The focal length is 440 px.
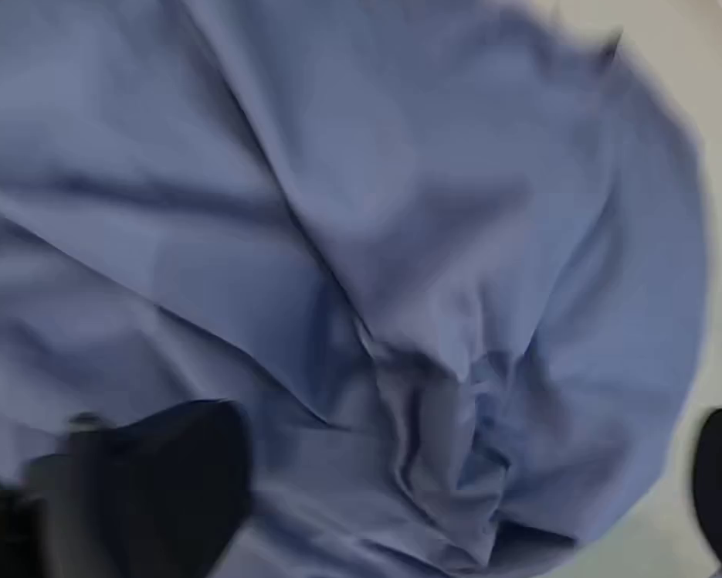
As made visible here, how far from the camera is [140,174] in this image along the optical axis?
0.154m

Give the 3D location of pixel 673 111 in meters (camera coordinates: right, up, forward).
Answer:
(0.224, 0.123, 0.242)

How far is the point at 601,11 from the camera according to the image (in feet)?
0.796

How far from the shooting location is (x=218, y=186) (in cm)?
16.0

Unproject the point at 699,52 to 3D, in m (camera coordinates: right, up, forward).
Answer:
(0.311, 0.214, 0.280)

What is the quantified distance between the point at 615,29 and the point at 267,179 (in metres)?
0.276

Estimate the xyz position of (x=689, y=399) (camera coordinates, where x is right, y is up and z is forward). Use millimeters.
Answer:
(184, -76, 206)

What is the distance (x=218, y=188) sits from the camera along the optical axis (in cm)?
16.0

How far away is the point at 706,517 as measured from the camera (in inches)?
2.61

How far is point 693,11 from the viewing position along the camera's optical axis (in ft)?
0.974

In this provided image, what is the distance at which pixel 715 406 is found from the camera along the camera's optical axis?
21.0 centimetres

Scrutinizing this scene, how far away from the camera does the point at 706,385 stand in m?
0.211

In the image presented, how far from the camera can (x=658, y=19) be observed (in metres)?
0.268
